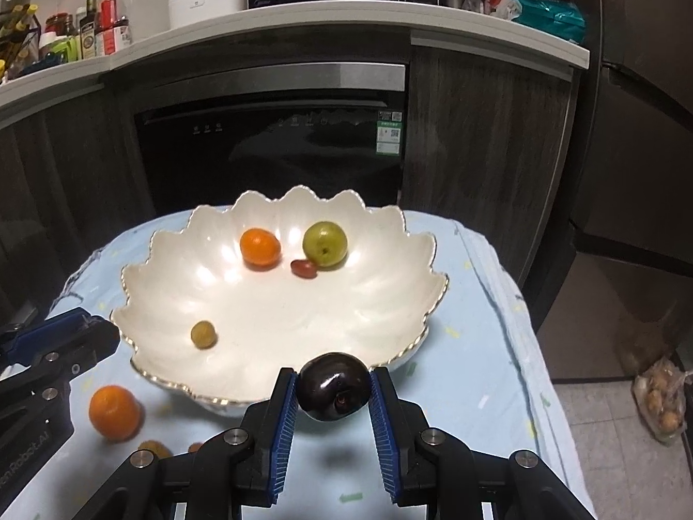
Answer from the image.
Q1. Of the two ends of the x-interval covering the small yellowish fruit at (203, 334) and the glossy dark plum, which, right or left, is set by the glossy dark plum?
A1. Right

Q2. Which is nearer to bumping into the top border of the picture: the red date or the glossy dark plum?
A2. The red date

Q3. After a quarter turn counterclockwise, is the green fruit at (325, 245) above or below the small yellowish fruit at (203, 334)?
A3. Above

